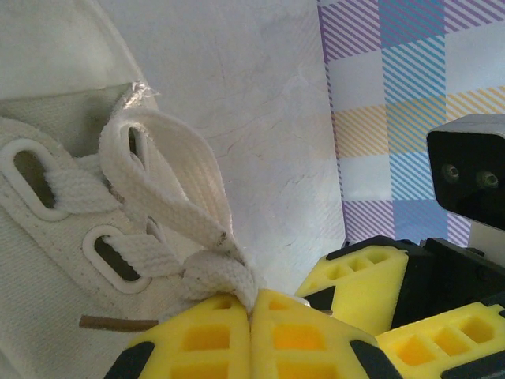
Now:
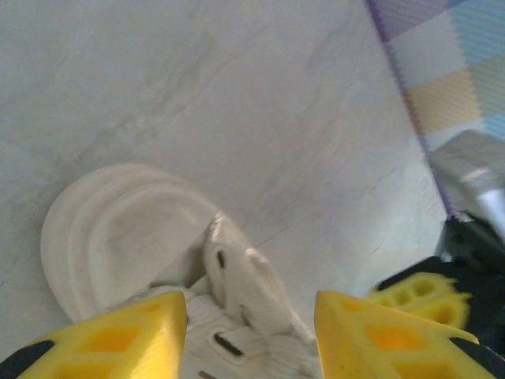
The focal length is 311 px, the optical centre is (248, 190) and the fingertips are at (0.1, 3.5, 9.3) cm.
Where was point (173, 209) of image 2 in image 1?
[81, 17]
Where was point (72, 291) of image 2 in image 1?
out of view
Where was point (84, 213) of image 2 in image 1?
out of view
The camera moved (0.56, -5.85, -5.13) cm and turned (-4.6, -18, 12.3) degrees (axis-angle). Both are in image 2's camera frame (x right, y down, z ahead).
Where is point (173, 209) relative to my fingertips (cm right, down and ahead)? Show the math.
Match in image 1: (81, 17)
Lens distortion: small
Corrected for the turn = (81, 17) rotated by (4.6, 18, -12.3) degrees = (156, 34)
Parallax in y = 34 − 209 = -175 px
Pixels from centre = 34 − 190 = -156 px
Depth = (focal length × move down − pixels from centre × move ahead) ÷ parallax = (311 × (-5.85) − (-156) × (-5.13)) ÷ (-175) = (-1819.35 − 800.28) ÷ (-175) = -2619.63 ÷ (-175) = 15.0 cm
Right of the camera = (x − centre x) × depth ÷ focal length = (173 − 248) × 15.0 ÷ 311 = -3.6 cm
Down from the camera = (y − centre y) × depth ÷ focal length = (209 − 190) × 15.0 ÷ 311 = 0.9 cm
From the fingertips = (right, down, depth) − fingertips = (-3.6, 0.9, 15.0) − (0.1, 3.5, 9.3) = (-3.7, -2.6, 5.7) cm
Between the fingers? no
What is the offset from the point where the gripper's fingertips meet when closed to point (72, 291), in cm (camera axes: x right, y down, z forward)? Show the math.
Match in image 1: out of view, so can't triangulate
Depth ≈ 13.1 cm
Right of the camera = (x − centre x) × depth ÷ focal length = (72 − 248) × 13.1 ÷ 311 = -7.4 cm
Down from the camera = (y − centre y) × depth ÷ focal length = (291 − 190) × 13.1 ÷ 311 = 4.3 cm
From the fingertips = (right, down, depth) − fingertips = (-7.4, 4.3, 13.1) − (0.1, 3.5, 9.3) = (-7.5, 0.8, 3.8) cm
Between the fingers? no
